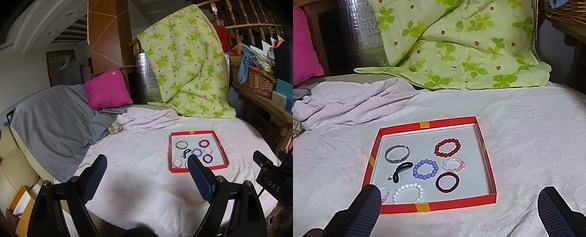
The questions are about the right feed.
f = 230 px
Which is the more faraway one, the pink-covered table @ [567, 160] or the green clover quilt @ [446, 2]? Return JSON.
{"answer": "green clover quilt"}
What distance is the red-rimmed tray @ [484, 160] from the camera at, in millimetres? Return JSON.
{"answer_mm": 509}
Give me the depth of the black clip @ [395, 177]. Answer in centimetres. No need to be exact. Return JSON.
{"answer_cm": 49}
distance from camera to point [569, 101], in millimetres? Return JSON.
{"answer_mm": 711}
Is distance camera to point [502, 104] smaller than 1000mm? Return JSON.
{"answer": true}
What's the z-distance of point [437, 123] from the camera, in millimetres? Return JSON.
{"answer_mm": 625}
